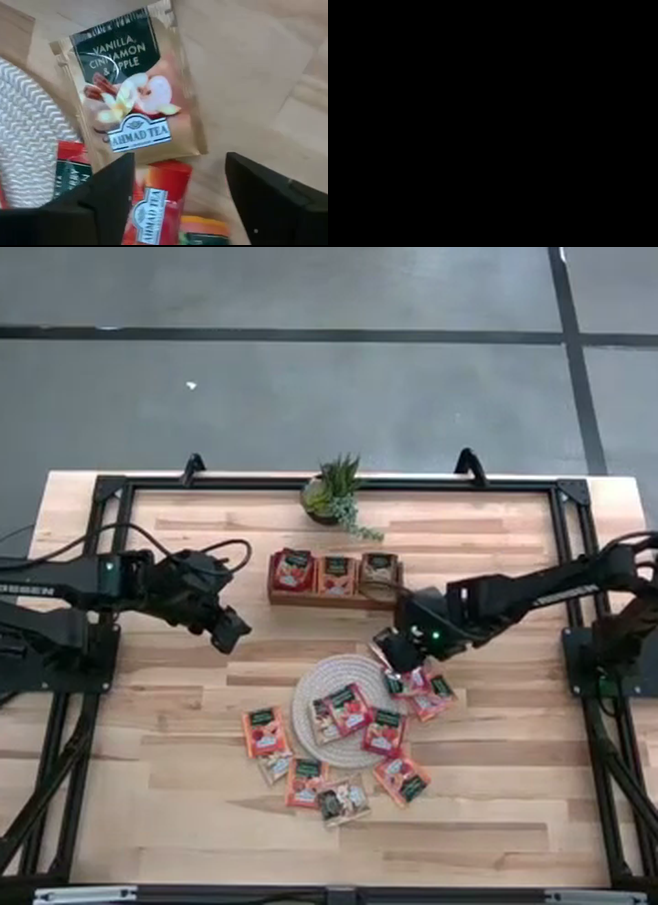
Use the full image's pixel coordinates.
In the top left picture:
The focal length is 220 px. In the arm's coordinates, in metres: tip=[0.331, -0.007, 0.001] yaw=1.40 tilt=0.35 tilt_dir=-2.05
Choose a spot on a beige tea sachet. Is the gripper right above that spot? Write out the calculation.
Beige tea sachet: pixel (133, 102)
Going straight down, the gripper lands at: (188, 153)
Offset right in the image ≈ -0.030 m
Offset up in the image ≈ 0.026 m
Image right, in the arm's axes = (cos(yaw), sin(yaw)) = (cos(1.40), sin(1.40)) = (0.170, 0.985)
Image up, in the arm's axes = (-sin(yaw), cos(yaw)) = (-0.985, 0.170)
Move = offset right × image right + offset up × image up = -0.030 × (0.170, 0.985) + 0.026 × (-0.985, 0.170) = (-0.031, -0.025) m
Target = tip + move = (0.331, -0.007) + (-0.031, -0.025) = (0.300, -0.032) m
Length of the move = √((-0.031)² + (-0.025)²) = 0.040 m
Lined up (within 0.02 m)? 0.040 ≥ 0.02, so no
